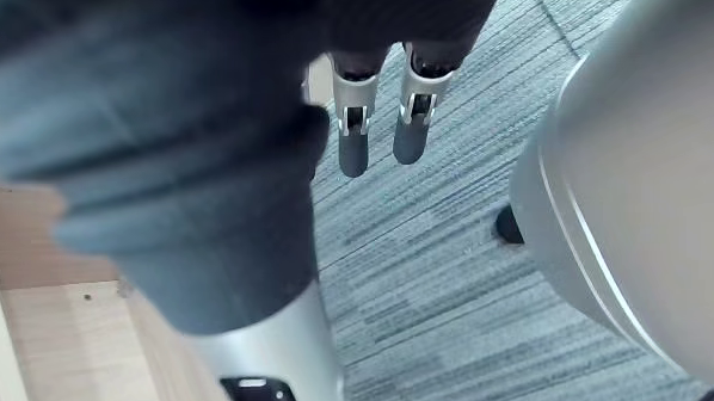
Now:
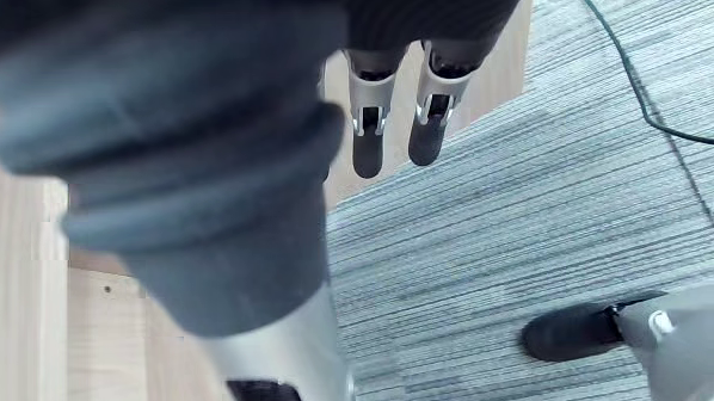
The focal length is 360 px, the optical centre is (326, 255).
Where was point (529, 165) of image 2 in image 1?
hidden
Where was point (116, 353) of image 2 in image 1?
[113, 350]
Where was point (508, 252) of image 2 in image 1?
[427, 177]
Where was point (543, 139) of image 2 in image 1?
hidden
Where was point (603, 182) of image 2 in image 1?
[500, 86]
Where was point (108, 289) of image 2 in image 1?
[88, 297]
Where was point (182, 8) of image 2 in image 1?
on the gripper
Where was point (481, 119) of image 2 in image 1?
hidden
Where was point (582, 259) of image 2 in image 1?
[492, 167]
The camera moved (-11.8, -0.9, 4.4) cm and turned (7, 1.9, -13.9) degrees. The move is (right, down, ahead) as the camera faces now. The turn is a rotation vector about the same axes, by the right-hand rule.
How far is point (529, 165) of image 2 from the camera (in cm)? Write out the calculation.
Match in image 1: hidden, so can't triangulate
Estimated depth ≈ 56.4 cm
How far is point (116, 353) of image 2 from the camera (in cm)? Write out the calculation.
Match in image 1: (113, 350)
Lens distortion: small
With the camera's turn undone = (113, 350) rotated by (-7, -1.9, 13.9) degrees = (66, 342)
Disparity in x = 66 − 116 = -50 px
Pixels from centre = 66 − 326 = -260 px
Depth = (focal length × move right − pixels from centre × move ahead) ÷ disparity = (360 × (-11.8) − (-260) × 4.4) ÷ (-50) = (-4248 − (-1144)) ÷ (-50) = -3104 ÷ (-50) = 62.1 cm
